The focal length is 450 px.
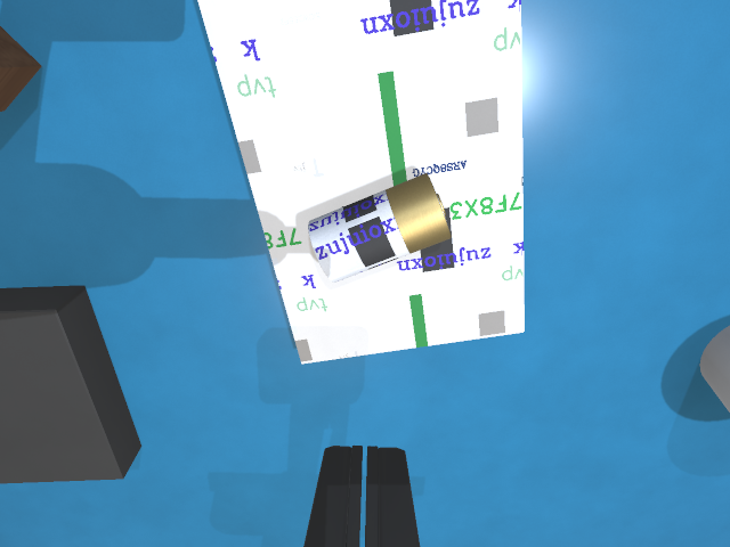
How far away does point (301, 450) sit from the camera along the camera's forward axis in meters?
0.332

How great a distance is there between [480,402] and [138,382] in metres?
0.234

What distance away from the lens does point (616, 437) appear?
32.9 centimetres

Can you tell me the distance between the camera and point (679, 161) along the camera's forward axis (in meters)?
0.240

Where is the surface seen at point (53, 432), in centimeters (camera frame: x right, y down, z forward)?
(-19.5, 9.9, 28.2)

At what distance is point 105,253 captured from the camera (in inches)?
10.27

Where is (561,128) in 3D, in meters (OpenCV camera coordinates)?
(0.102, -0.075, 0.232)

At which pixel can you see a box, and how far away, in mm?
[1, 389], 267 mm

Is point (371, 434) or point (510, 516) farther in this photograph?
point (510, 516)

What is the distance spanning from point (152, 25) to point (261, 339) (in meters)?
0.179

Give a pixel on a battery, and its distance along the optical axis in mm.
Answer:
(379, 228), 201 mm

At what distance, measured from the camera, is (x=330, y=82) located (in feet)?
0.667

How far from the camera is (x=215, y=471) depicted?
0.341 m

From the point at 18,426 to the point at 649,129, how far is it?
1.322 feet

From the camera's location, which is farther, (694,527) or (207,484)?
(694,527)

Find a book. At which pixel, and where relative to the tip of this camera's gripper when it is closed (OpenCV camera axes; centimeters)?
[372, 130], offset (0.4, -10.8, 11.4)

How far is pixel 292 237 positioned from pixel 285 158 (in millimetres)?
41

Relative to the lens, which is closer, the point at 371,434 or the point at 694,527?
the point at 371,434

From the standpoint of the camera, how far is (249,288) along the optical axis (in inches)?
10.71

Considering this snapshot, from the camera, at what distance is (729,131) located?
233 mm
